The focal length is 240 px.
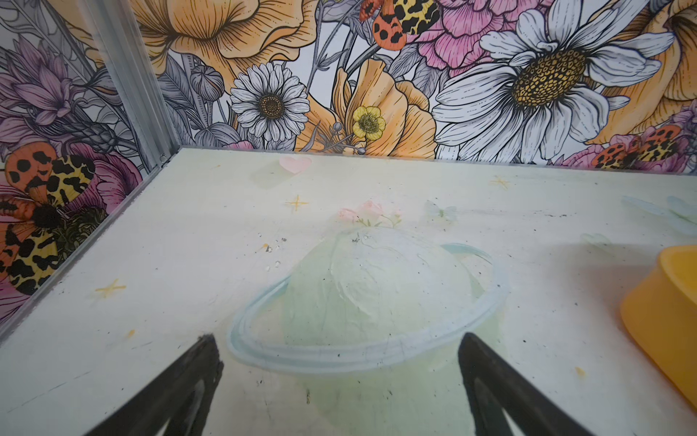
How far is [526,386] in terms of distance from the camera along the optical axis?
67 mm

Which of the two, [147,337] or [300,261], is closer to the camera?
[147,337]

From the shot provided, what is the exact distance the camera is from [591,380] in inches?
7.52

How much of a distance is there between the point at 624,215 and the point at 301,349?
1.568 feet

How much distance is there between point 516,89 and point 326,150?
13.04 inches

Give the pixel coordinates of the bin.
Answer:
[670,302]

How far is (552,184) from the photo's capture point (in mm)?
401

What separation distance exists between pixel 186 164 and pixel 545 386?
0.47 meters

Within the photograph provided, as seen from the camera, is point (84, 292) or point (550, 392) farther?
point (84, 292)

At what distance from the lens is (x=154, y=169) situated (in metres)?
0.42

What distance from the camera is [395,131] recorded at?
44.3 cm

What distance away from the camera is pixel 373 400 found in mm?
172

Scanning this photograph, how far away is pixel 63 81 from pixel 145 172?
154mm

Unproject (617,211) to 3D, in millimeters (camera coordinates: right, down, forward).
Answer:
(407, 1, 359)

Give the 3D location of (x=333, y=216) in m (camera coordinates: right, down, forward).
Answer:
(-0.009, 0.006, 0.310)

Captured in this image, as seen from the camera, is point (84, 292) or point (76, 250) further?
point (76, 250)

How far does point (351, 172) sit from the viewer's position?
38.7 cm

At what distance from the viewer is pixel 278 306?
0.22 metres
